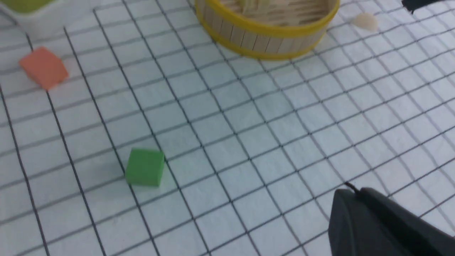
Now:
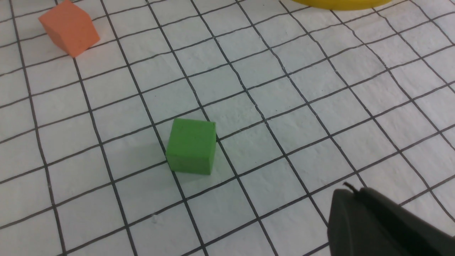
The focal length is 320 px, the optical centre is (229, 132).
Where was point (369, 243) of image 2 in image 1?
on the gripper
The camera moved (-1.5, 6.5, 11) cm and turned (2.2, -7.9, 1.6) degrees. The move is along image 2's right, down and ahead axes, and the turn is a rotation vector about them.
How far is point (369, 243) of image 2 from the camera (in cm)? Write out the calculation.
Match in image 1: it moves with the camera, so can't triangulate
Estimated depth ~ 8.5 cm
